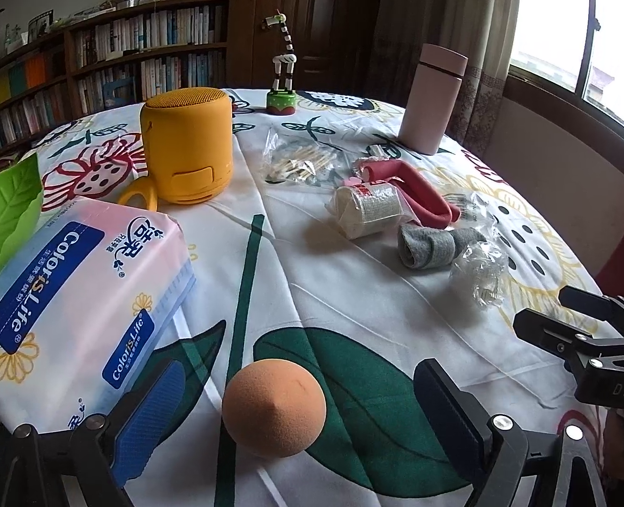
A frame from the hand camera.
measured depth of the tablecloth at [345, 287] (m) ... 0.175
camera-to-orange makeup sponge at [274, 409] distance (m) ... 0.070
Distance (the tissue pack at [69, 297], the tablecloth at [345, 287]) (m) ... 0.146
